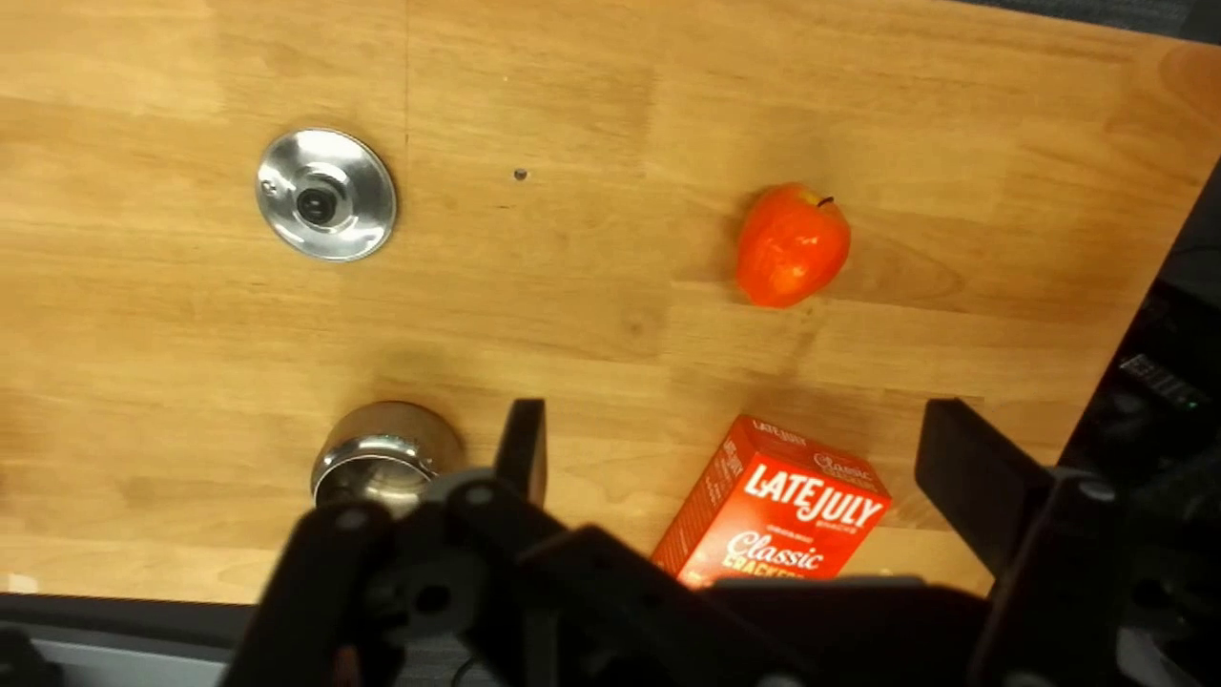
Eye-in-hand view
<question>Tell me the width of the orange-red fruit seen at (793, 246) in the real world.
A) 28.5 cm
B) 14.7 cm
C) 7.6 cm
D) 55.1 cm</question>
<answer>C) 7.6 cm</answer>
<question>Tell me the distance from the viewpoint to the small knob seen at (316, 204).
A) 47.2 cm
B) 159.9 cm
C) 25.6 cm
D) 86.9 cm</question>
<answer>A) 47.2 cm</answer>
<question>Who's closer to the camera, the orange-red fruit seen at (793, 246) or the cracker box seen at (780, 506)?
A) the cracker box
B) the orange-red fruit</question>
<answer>B) the orange-red fruit</answer>
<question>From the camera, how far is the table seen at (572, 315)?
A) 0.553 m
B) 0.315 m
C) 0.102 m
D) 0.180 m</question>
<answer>A) 0.553 m</answer>
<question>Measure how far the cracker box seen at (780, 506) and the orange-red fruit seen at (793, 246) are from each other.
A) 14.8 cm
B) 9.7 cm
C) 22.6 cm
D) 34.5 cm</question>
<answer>C) 22.6 cm</answer>
